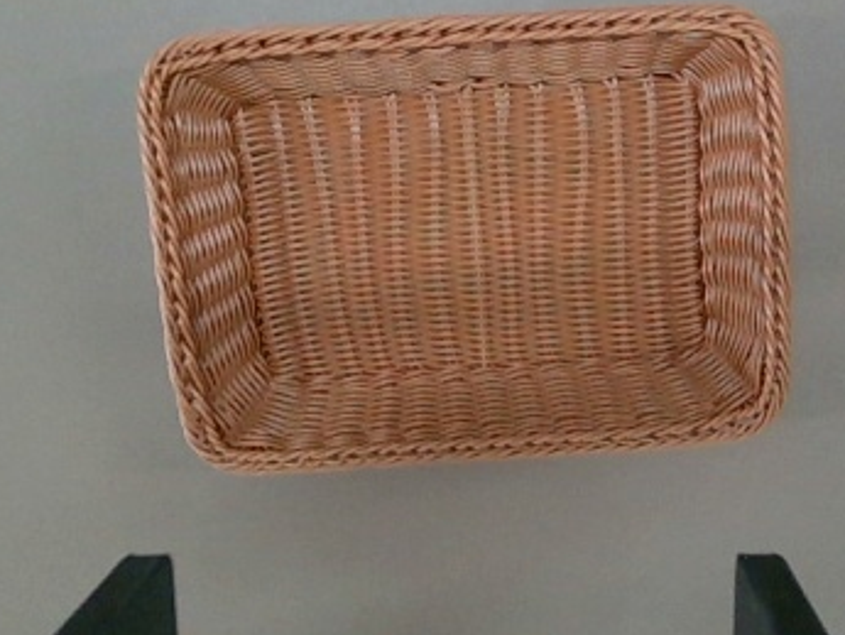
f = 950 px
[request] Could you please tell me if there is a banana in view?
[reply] No, there isn't.
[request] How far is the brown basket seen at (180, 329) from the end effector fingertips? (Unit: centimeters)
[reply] 39.0 cm
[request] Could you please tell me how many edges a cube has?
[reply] Twelve edges.
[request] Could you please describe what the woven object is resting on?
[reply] The woven basket is resting on a plain grey surface.
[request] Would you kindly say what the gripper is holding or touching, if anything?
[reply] The gripper doesn't appear to be holding or touching anything.
